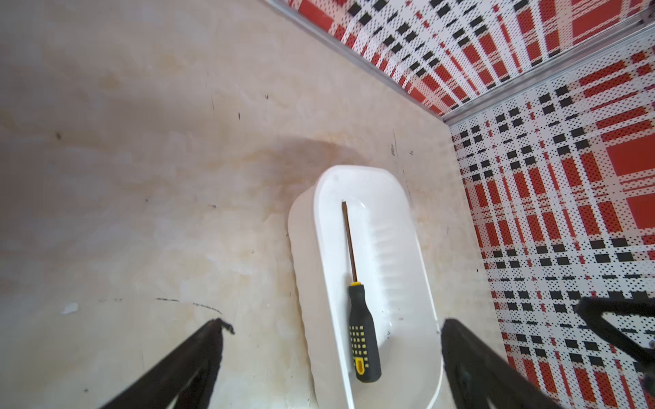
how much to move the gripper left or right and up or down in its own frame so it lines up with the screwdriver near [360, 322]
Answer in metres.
The in-plane displacement from the gripper axis to the screwdriver near [360, 322] amounts to 0.035 m to the right and 0.136 m down.

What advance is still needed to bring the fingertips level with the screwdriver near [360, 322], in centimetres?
In the pointing direction, the distance still to close between the jaws and the screwdriver near [360, 322] is 10.5 cm.

